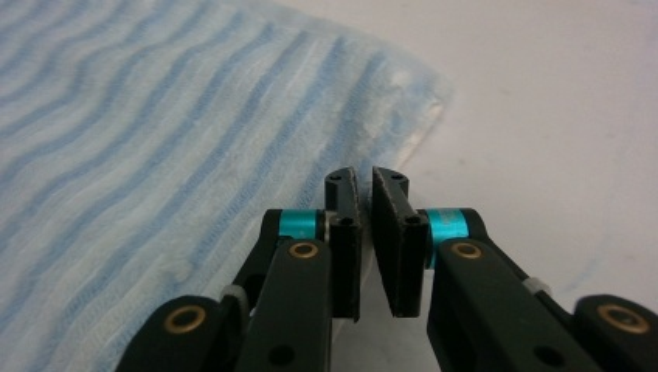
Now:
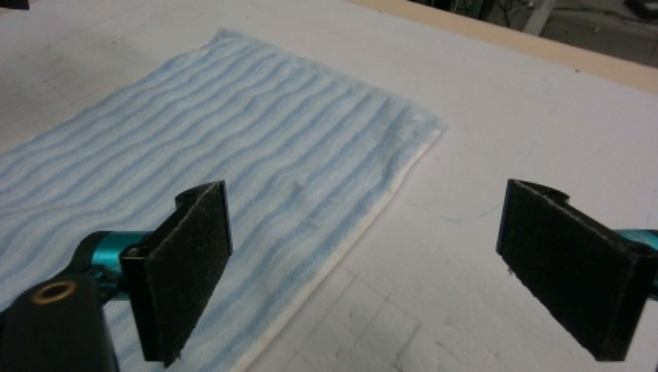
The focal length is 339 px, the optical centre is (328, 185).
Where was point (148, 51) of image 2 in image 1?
out of view
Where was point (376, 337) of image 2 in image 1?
out of view
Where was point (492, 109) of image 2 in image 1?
[528, 45]
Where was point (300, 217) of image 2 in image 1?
hidden
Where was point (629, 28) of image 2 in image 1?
out of view
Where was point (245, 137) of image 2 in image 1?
[69, 153]
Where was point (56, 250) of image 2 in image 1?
out of view
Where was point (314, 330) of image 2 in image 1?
out of view
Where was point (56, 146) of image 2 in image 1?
out of view
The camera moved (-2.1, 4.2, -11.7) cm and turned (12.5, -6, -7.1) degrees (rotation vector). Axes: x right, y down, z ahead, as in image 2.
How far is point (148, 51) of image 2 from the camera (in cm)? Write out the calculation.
Same point in image 1: out of view, so can't triangulate
Estimated depth ≈ 34.3 cm
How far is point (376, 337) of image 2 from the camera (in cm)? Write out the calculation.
Same point in image 1: out of view, so can't triangulate
Estimated depth ≈ 16.2 cm
